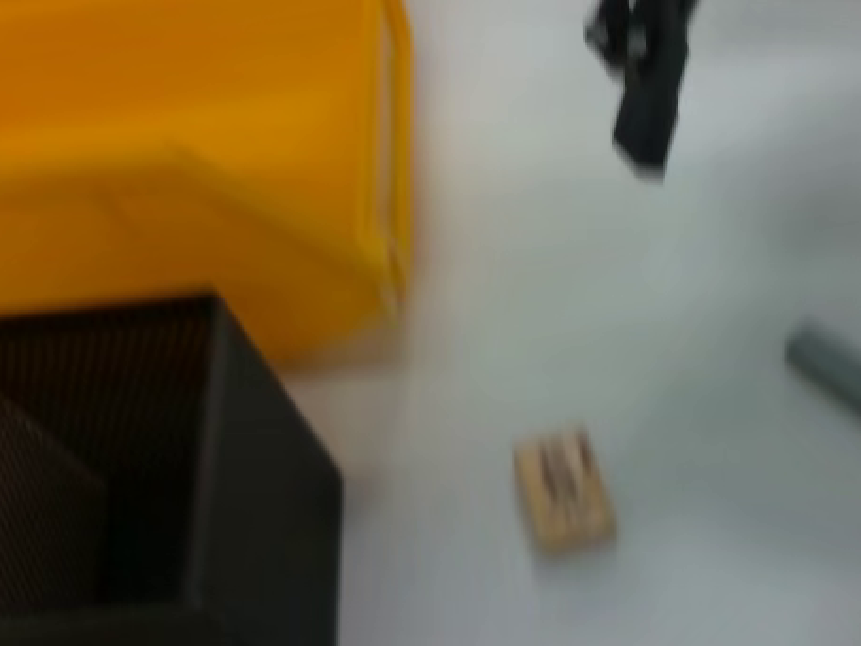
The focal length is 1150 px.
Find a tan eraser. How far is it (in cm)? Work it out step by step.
Position in the image: (567, 499)
Endpoints: (545, 436), (582, 547)
Size in the image = sqrt((582 - 545)^2 + (547 - 436)^2) = 117 px
Physical size ≈ 3.2 cm
Distance = focal length * physical size / size in the image = 1150 * 3.2 / 117 = 31.5 cm
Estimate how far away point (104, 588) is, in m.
0.325
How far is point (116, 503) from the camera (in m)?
0.335
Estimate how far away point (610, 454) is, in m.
0.326
